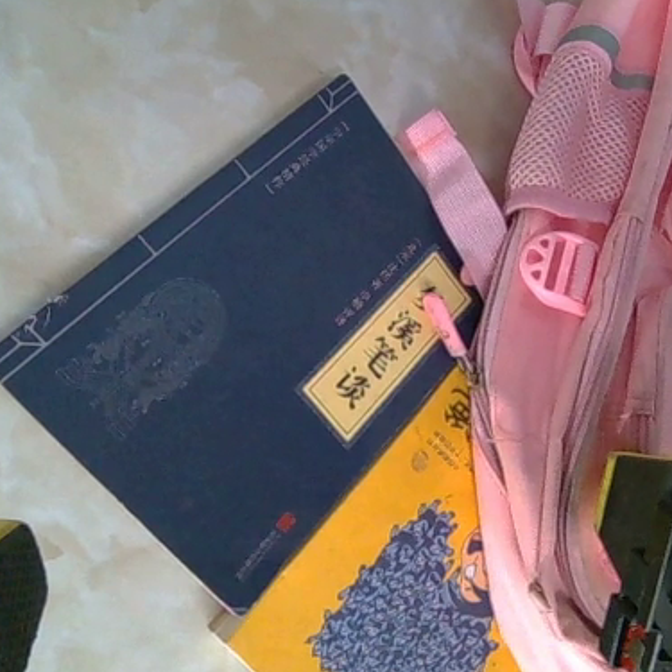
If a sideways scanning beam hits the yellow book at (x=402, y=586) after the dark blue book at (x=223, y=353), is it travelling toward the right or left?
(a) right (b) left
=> a
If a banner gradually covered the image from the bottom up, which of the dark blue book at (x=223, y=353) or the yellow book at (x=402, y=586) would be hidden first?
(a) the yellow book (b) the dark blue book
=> a
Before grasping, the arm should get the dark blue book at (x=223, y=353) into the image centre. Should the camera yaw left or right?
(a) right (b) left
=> b
